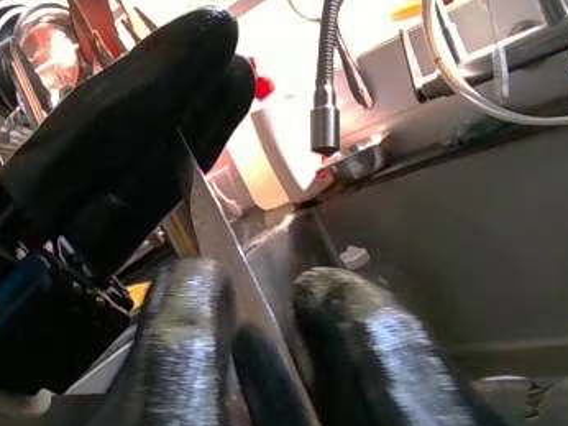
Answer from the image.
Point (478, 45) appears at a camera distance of 67.2 centimetres.
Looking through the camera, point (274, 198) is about 87.3 centimetres away.
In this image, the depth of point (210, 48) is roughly 14.9 centimetres.
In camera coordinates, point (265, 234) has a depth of 76.9 centimetres.
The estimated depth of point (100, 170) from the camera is 14.5 centimetres.
